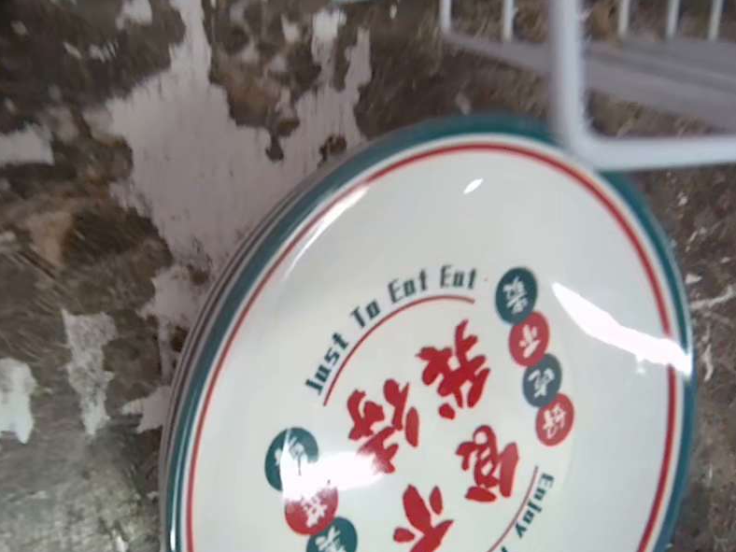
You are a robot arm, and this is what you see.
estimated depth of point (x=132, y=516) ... 19 centimetres
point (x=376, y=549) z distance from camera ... 21 centimetres
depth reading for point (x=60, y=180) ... 17 centimetres
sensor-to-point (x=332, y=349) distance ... 19 centimetres
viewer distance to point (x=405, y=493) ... 21 centimetres
